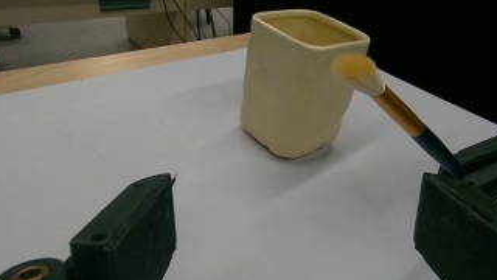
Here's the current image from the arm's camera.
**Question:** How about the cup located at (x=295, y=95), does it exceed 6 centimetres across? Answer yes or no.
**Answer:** Yes.

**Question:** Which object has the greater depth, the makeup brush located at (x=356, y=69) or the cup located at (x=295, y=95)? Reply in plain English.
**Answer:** The cup is deeper.

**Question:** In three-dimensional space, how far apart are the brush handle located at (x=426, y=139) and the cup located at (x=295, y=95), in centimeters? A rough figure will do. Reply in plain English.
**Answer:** I'd say 14 centimetres.

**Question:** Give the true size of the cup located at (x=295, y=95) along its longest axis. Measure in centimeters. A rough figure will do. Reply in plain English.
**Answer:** It comes to about 14 centimetres.

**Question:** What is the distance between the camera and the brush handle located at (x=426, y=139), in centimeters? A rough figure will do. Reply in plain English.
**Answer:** It's about 14 centimetres away.

